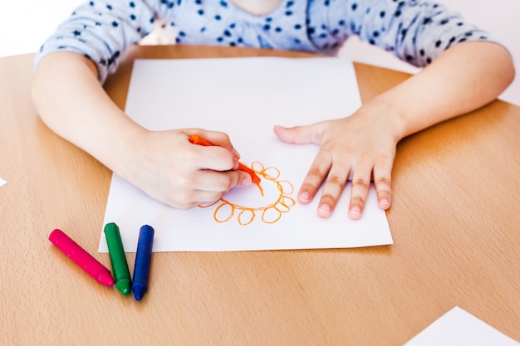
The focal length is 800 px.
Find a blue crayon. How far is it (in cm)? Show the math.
Pixel: (143, 261)
Endpoints: (138, 299), (147, 225)
Span in the image = sqrt((147 - 138)^2 + (299 - 225)^2) = 75 px
True span ≈ 5.1 cm
Distance from the camera = focal length * true span / span in the image = 800 * 5.1 / 75 = 54.4 cm
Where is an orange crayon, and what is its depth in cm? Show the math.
Pixel: (240, 165)
Endpoints: (191, 135), (262, 190)
Span in the image = sqrt((262 - 191)^2 + (190 - 135)^2) = 90 px
True span ≈ 6.7 cm
Distance from the camera = focal length * true span / span in the image = 800 * 6.7 / 90 = 59.6 cm
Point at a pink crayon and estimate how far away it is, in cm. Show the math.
Pixel: (81, 257)
Endpoints: (51, 232), (113, 284)
Span in the image = sqrt((113 - 51)^2 + (284 - 232)^2) = 81 px
True span ≈ 5.5 cm
Distance from the camera = focal length * true span / span in the image = 800 * 5.5 / 81 = 54.3 cm
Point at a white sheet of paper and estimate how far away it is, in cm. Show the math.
Pixel: (256, 139)
Endpoints: (126, 112), (373, 187)
Span in the image = sqrt((373 - 126)^2 + (187 - 112)^2) = 258 px
True span ≈ 22.2 cm
Distance from the camera = focal length * true span / span in the image = 800 * 22.2 / 258 = 68.8 cm
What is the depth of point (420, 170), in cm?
63.8
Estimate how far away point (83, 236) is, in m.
0.574
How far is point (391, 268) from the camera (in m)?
0.555
